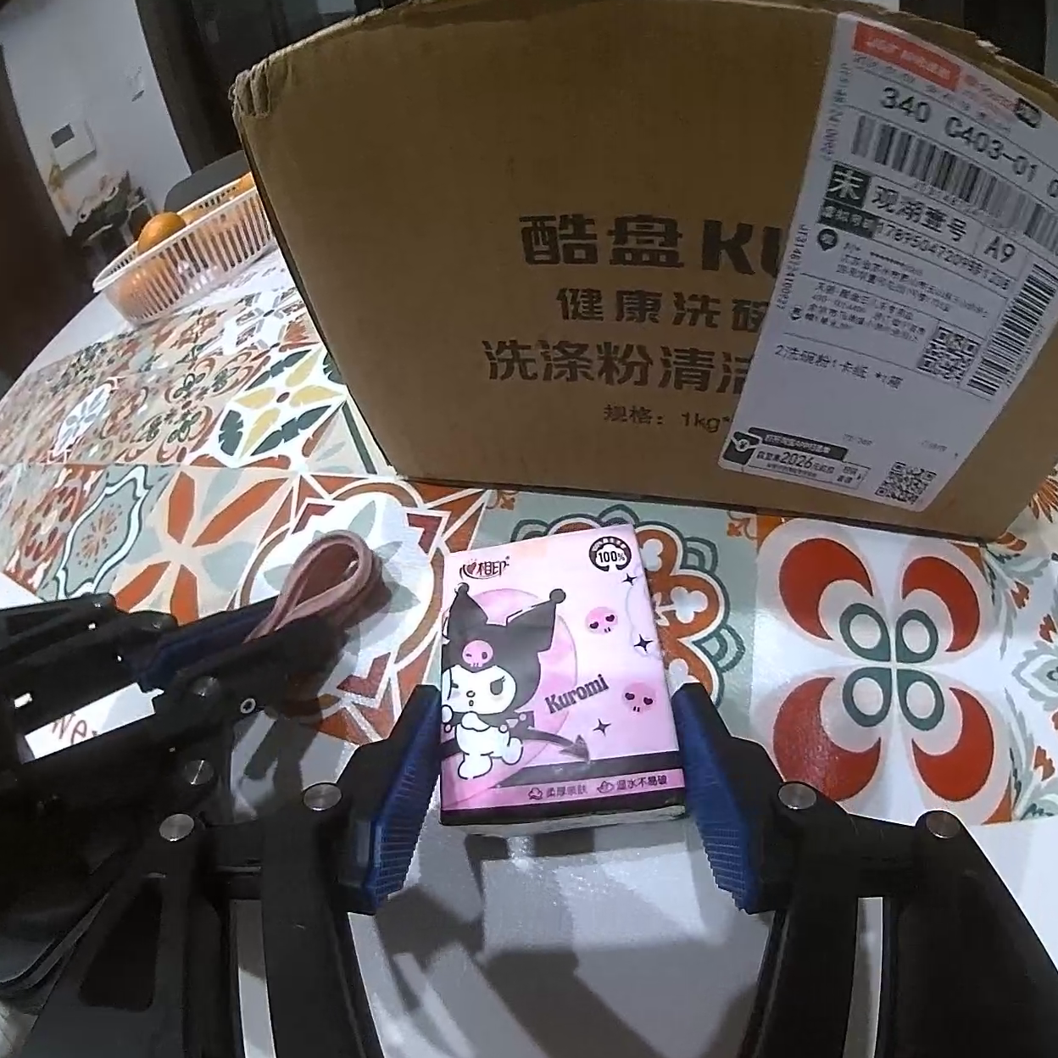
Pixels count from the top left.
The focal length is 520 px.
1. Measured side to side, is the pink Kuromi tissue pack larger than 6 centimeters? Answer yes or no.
no
